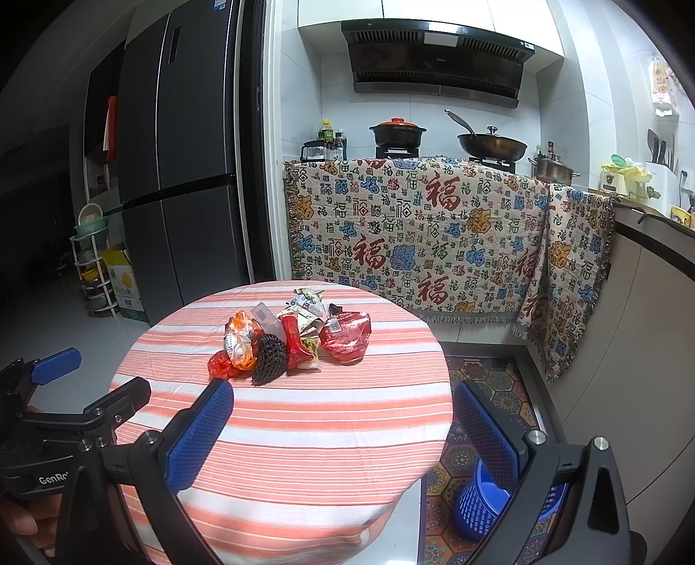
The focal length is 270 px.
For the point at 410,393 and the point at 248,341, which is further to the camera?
the point at 248,341

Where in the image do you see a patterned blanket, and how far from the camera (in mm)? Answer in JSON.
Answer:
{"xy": [416, 243], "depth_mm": 891}

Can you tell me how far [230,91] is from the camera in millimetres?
717

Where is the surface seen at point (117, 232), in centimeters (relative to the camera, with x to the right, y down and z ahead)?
(-162.9, -49.3, 138.9)

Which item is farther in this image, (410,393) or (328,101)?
(328,101)

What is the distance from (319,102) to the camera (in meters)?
1.16

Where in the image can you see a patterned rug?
[490, 391]

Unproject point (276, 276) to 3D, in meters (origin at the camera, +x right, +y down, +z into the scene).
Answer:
(-0.250, -0.091, 1.013)

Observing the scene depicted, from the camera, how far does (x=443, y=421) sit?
339mm

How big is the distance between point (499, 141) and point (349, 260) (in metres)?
0.80

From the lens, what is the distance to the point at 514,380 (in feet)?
3.15

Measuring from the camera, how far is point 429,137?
3.920ft

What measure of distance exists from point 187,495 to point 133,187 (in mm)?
1407

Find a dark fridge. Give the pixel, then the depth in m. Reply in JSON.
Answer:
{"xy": [182, 174], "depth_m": 0.900}

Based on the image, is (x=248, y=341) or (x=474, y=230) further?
(x=474, y=230)

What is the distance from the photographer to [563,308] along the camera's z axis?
64.5 cm

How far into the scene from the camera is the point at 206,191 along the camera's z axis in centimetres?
91.6

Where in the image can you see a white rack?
[93, 270]

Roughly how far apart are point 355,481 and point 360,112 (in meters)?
1.56

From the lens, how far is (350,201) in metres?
0.88

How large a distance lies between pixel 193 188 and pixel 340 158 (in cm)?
72.4
